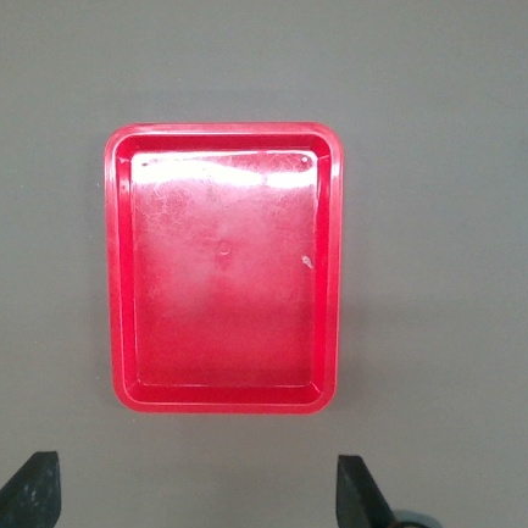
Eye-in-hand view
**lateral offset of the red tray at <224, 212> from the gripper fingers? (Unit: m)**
0.003 meters right

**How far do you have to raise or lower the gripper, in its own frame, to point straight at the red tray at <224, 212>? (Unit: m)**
0.109 meters up

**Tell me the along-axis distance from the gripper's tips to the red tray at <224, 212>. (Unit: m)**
0.405 meters

